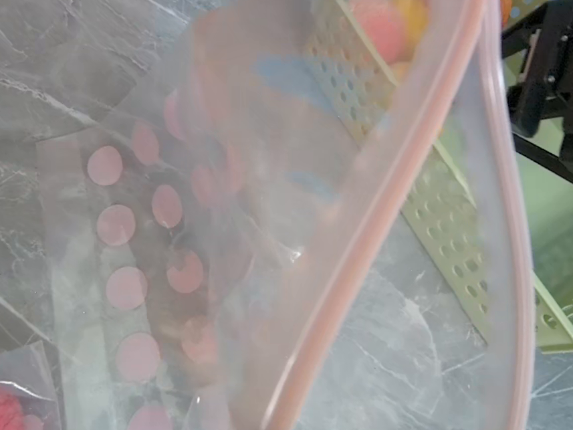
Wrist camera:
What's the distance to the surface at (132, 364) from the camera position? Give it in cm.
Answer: ~27.5 cm.
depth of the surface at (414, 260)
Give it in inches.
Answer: ~13.8 in.
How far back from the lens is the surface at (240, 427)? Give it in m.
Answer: ~0.087 m.
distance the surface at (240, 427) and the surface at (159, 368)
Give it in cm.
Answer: ~21.0 cm.
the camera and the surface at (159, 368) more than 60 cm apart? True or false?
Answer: False.
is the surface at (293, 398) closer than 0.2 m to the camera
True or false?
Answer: True.
